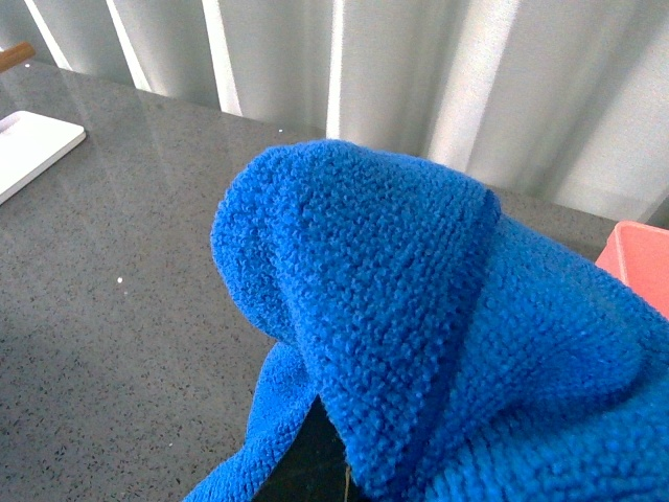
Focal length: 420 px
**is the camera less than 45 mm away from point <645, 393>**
no

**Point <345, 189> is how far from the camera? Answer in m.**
It's 0.070 m away.

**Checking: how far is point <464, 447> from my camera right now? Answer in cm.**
6.4 cm, roughly.

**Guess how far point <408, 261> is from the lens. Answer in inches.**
Roughly 2.5 in from the viewpoint.

